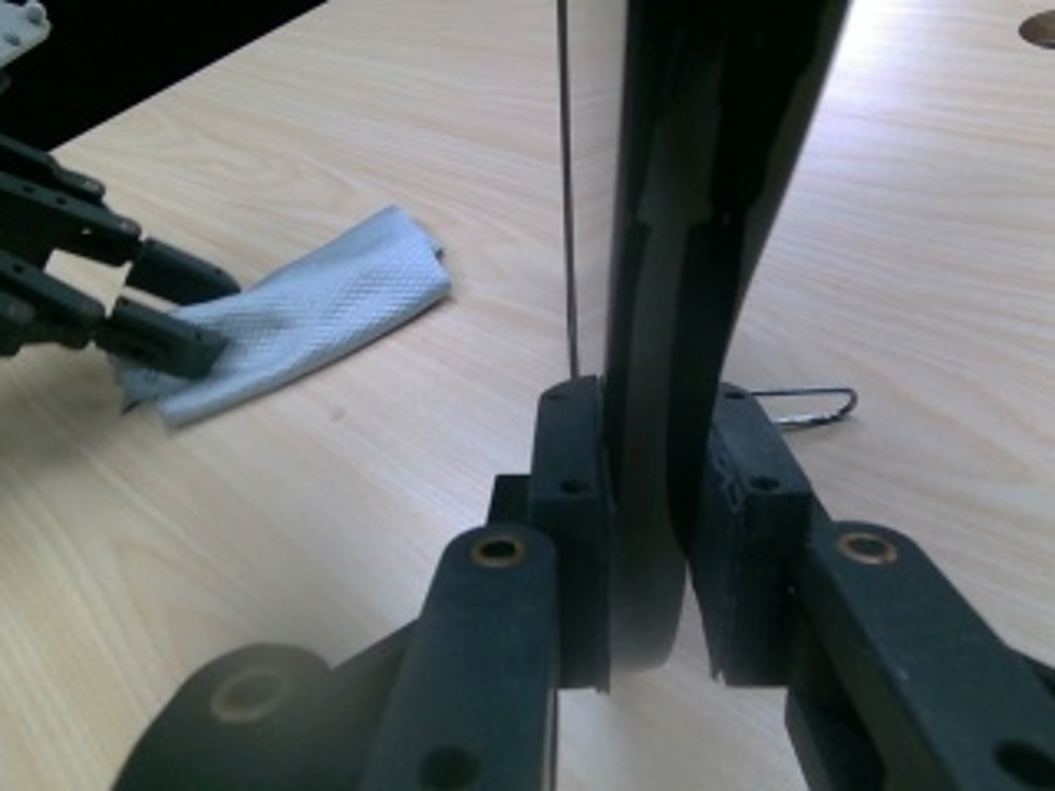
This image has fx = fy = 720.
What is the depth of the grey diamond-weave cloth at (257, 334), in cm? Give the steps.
Physical size ≈ 13.9 cm
Edges: (126, 398), (437, 247)
Size in the image = √((437 - 126)² + (398 - 247)²) = 346 px
Distance from the camera = focal length · physical size / size in the image = 720 · 13.9 / 346 = 28.9 cm
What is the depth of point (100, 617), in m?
0.221
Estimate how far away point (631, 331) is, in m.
0.073
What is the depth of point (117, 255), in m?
0.279
